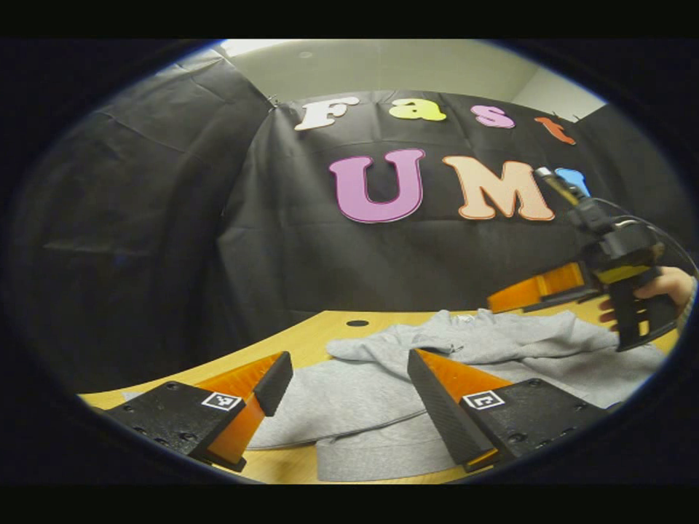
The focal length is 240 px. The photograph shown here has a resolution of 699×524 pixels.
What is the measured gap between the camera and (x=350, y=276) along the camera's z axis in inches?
31.66

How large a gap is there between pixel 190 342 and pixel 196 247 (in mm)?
359

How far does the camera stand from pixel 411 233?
0.80 m

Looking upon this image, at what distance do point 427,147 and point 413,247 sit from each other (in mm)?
476

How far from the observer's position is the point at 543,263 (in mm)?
589

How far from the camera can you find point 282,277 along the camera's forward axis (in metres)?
0.82

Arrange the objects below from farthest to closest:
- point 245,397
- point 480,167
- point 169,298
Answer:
point 480,167 → point 169,298 → point 245,397

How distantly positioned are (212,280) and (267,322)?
26.8cm

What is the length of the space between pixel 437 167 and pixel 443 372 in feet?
2.87

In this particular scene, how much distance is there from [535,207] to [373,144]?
68.2 centimetres

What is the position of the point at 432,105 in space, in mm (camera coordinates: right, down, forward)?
(395, -860, 827)

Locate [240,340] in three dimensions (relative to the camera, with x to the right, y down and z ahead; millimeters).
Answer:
(-424, 344, 784)

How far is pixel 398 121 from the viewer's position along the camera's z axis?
0.83 meters

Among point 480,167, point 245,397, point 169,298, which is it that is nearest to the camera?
point 245,397

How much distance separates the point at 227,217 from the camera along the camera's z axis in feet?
2.57

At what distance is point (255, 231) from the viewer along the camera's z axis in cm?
80.9

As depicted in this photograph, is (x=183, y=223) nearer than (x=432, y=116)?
Yes

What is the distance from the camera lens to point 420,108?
32.90 inches

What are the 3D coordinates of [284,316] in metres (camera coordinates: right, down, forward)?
(-0.238, 0.223, 0.801)

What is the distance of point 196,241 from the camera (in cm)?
63.8

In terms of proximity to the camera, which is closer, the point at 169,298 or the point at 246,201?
the point at 169,298

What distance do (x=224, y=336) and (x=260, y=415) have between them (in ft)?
2.71

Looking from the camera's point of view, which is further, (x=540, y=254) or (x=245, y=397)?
(x=540, y=254)
